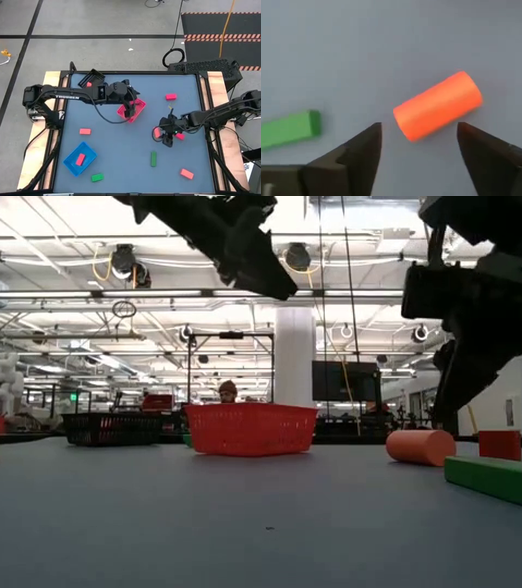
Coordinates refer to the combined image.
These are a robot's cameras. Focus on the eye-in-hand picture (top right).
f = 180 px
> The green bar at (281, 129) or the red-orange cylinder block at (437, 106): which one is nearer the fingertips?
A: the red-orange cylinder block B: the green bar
A
